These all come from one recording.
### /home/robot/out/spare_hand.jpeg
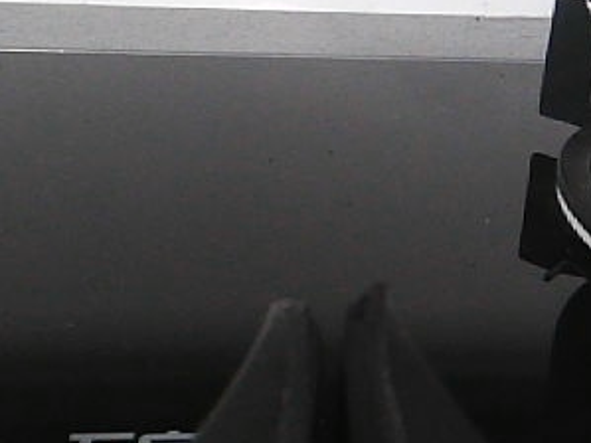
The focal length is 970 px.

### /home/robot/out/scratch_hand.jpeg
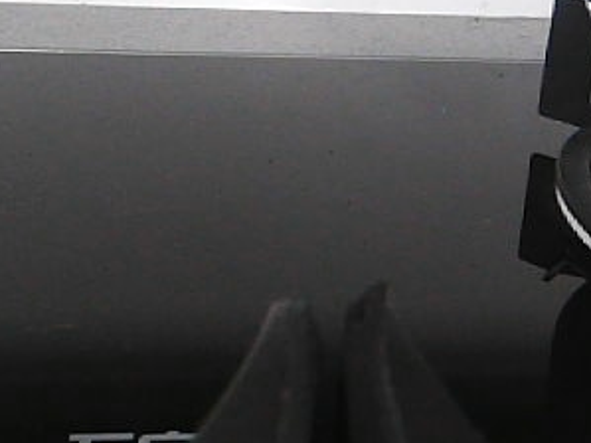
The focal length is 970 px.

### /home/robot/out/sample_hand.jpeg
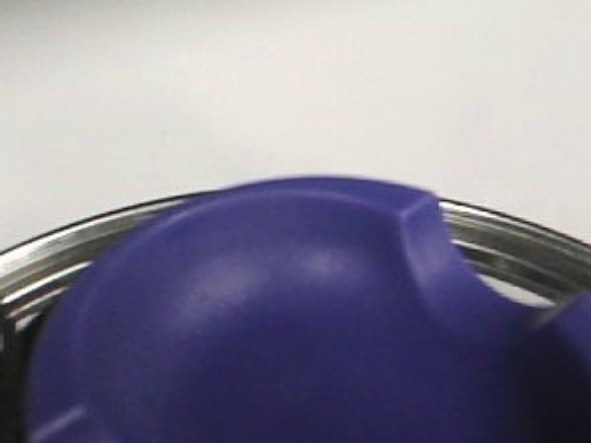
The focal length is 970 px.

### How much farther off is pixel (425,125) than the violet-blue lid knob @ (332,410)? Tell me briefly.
Just about 32.3 centimeters.

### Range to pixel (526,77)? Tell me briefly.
Looks like 45.2 centimeters.

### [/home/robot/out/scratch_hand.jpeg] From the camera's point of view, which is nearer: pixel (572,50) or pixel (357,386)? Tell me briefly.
Pixel (357,386), by the look of it.

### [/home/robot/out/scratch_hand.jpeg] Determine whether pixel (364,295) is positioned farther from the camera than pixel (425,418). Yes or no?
yes

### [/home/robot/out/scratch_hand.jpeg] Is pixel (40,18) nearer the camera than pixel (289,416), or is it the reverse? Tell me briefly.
That's pixel (289,416).

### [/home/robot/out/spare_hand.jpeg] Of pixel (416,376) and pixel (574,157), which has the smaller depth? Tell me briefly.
Pixel (416,376), I think.

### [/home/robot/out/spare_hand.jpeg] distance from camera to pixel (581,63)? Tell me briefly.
Looks like 36.1 centimeters.

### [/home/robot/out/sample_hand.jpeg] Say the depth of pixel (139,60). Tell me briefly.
Around 35.5 centimeters.

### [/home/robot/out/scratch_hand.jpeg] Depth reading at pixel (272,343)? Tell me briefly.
Depth: 10.2 centimeters.

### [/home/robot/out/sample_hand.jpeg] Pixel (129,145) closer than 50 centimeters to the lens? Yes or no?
yes

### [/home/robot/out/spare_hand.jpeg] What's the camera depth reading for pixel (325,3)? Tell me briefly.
The camera is 54.6 centimeters from pixel (325,3).

